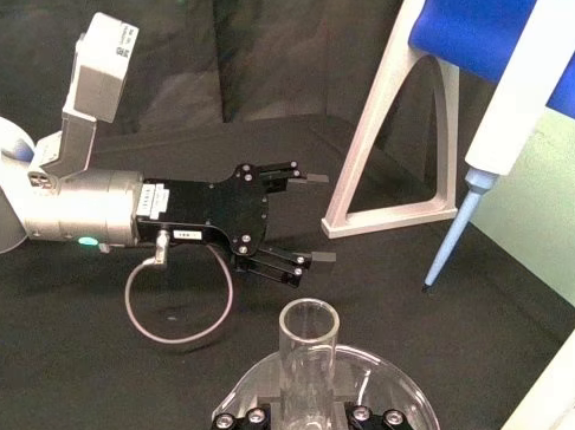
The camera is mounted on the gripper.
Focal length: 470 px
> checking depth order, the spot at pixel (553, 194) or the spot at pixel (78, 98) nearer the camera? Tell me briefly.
The spot at pixel (78, 98) is closer.
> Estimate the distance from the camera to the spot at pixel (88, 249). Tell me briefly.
About 47.9 centimeters from the camera.
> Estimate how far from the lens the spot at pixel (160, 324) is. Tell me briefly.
Somewhere near 39.8 centimeters.
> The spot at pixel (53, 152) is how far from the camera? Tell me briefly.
The depth is 29.2 centimeters.
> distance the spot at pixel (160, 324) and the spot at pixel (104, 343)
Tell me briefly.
Roughly 4.8 centimeters.
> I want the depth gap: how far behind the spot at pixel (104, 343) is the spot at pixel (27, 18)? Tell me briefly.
22.9 centimeters more distance.
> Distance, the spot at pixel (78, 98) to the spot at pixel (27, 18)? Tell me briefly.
About 47.6 centimeters apart.
